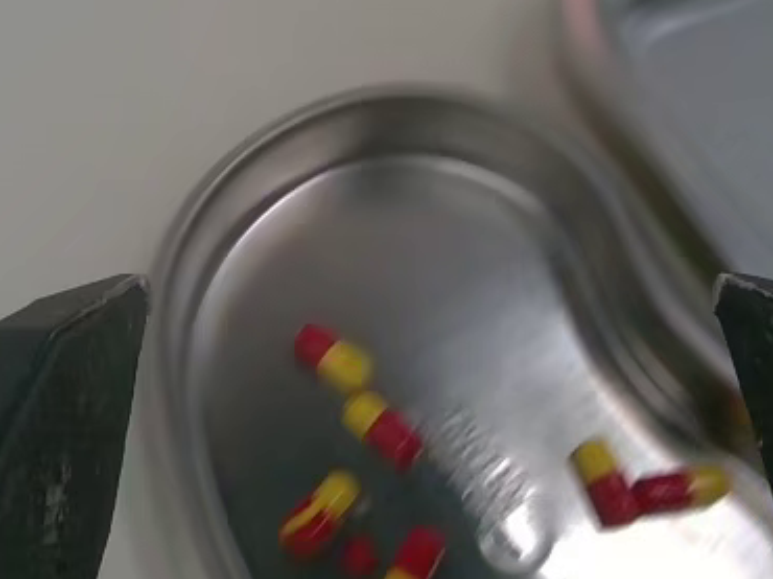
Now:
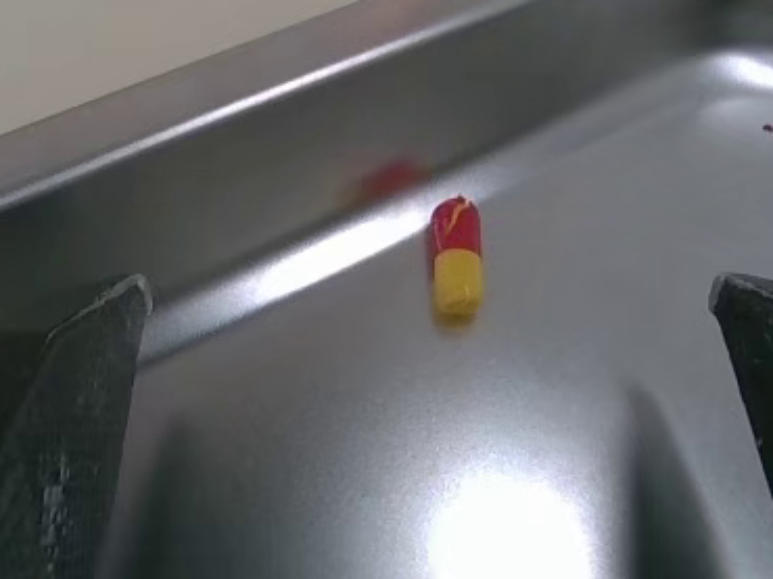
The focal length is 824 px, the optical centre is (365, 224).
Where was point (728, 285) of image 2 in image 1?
on the gripper
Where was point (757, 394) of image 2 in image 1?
on the gripper
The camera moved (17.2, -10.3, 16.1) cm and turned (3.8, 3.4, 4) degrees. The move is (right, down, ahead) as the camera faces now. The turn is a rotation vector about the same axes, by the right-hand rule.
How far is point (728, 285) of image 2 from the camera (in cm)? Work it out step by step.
Match in image 1: it moves with the camera, so can't triangulate
Depth by eye: about 9.7 cm
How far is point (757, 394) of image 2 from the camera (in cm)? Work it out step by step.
Match in image 1: it moves with the camera, so can't triangulate
Depth by eye: about 9.2 cm
